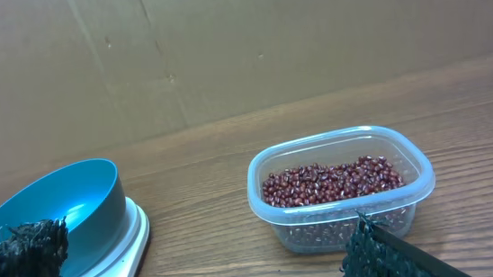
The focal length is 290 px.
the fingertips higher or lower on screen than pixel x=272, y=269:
higher
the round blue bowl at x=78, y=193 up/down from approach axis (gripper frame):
7 inches down
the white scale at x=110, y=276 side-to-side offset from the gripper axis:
4 inches to the left
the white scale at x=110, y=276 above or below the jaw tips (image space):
below
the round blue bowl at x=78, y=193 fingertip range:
14 inches
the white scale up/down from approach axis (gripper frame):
8 inches down
